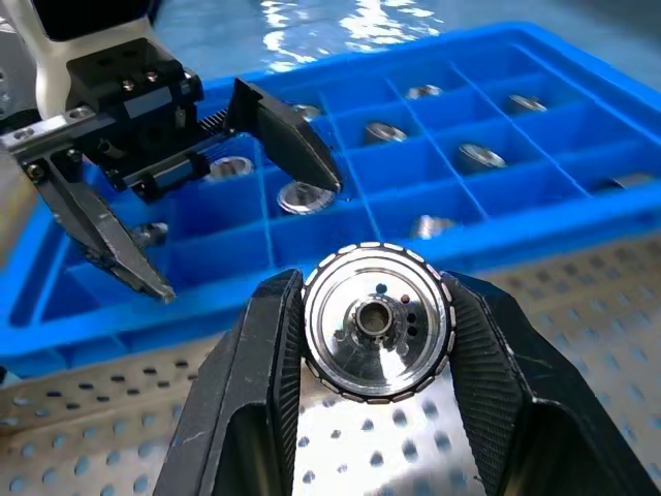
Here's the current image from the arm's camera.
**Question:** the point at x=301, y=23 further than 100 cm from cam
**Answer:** No.

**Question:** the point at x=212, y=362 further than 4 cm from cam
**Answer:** Yes.

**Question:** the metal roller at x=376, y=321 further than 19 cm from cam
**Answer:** No.

